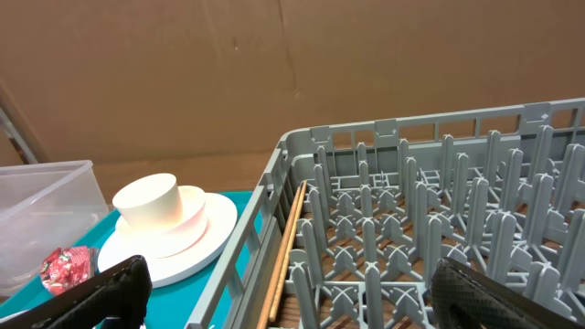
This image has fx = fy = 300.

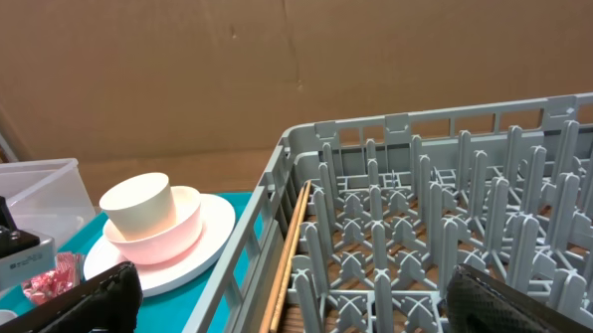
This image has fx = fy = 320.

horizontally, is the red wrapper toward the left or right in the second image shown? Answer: Left.
